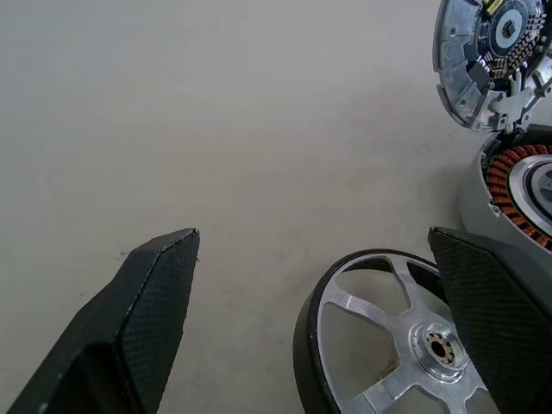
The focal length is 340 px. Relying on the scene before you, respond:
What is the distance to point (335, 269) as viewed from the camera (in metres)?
0.105

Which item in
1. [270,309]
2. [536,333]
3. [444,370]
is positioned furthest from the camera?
[270,309]

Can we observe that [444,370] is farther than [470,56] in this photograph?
No

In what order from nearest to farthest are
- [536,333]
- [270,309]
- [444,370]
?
[536,333] < [444,370] < [270,309]

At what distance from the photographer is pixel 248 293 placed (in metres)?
0.124

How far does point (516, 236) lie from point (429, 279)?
0.035m

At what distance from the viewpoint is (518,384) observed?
0.211 ft

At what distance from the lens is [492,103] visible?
0.462 feet

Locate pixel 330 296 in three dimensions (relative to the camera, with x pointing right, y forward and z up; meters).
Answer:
(0.016, 0.098, -0.025)

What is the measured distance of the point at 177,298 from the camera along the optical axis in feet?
0.268

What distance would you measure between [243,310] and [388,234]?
0.069 metres

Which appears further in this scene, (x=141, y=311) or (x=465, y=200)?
(x=465, y=200)

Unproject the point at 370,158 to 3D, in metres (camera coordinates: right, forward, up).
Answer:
(0.048, 0.171, 0.026)

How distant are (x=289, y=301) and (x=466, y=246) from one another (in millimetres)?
62

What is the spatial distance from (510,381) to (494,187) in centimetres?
9.3

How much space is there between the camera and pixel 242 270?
5.14 inches

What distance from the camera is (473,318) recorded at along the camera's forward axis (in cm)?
8.0

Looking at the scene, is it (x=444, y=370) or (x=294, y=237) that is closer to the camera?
(x=444, y=370)

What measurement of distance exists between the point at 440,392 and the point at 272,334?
5.1 centimetres

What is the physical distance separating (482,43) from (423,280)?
9.5 cm

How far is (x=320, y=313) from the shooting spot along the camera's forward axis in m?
0.094

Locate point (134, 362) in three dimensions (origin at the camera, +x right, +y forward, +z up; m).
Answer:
(-0.025, 0.060, -0.027)

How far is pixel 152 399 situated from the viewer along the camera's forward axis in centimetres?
6.7
